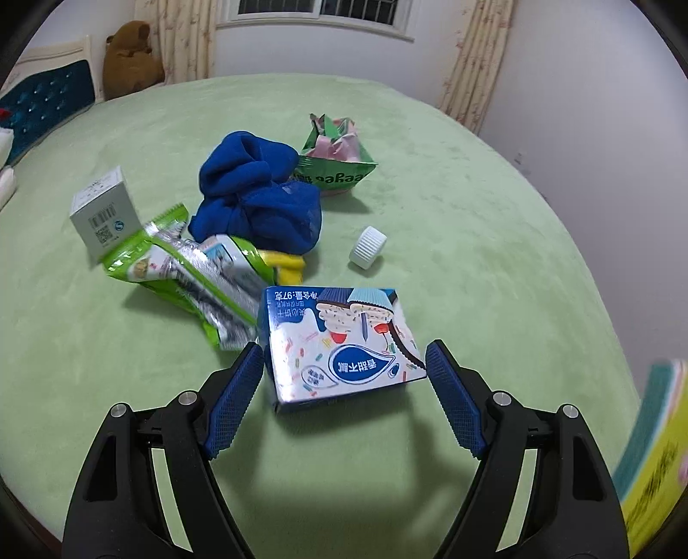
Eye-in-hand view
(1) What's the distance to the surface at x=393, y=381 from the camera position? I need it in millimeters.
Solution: 104 mm.
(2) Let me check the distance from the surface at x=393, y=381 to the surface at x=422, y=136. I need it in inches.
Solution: 21.5 in.
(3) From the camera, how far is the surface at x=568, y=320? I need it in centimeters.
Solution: 20.5 cm.
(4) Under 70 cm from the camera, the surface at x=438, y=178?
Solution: Yes.
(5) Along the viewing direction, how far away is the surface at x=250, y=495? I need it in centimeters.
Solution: 9.4 cm.
